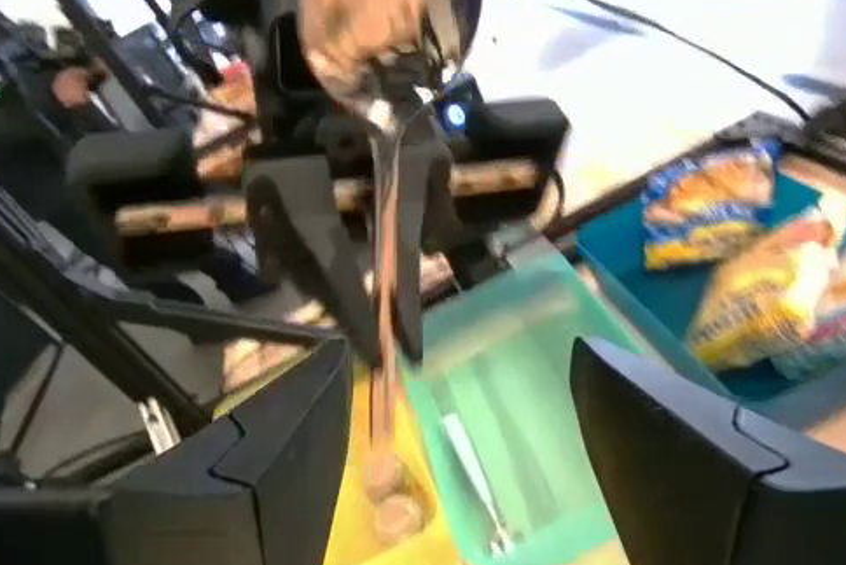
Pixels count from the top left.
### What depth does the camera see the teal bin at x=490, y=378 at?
Roughly 56.0 cm.

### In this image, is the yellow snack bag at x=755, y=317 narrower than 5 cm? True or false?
False.

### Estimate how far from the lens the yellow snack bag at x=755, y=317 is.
Roughly 39.0 cm.

